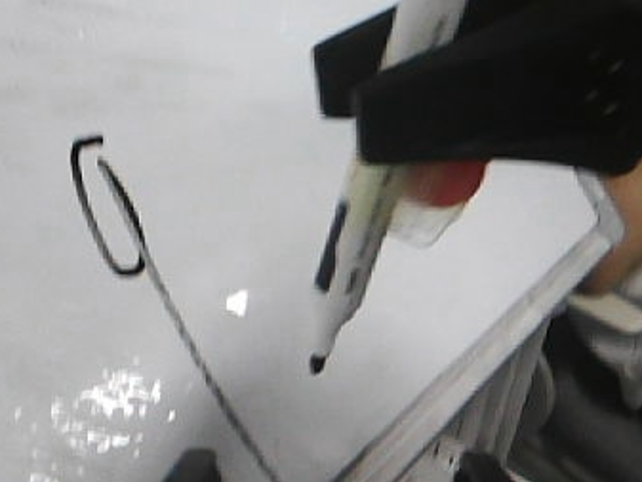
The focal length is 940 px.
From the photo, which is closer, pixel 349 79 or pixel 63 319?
pixel 349 79

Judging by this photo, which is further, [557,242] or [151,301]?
[557,242]

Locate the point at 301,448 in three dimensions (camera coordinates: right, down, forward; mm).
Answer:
(-7, 82, 369)

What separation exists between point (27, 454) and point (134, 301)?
0.07 meters

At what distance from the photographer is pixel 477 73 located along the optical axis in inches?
8.95

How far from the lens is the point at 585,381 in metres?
1.14

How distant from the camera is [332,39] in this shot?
25.0cm

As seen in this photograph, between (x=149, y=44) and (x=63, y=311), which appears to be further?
(x=149, y=44)

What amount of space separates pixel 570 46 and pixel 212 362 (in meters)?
0.19

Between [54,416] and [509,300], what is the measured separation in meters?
0.28

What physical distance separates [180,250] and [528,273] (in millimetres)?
245

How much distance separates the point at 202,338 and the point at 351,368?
0.08 meters

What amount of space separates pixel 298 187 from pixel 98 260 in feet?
0.36

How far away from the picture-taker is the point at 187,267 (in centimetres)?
36.1

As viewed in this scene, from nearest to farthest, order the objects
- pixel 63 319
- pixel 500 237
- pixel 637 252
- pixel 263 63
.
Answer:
pixel 63 319
pixel 263 63
pixel 500 237
pixel 637 252

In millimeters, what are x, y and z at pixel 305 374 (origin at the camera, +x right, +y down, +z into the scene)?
(-6, 55, 383)

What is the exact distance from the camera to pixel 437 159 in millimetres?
238

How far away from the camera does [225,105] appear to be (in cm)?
39.9

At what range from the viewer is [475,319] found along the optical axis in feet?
1.58

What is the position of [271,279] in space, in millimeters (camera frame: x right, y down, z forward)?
(-20, 16, 388)

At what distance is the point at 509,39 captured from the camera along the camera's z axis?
226 mm

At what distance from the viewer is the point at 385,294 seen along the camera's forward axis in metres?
0.44

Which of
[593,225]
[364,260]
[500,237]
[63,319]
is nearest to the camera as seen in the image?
[364,260]
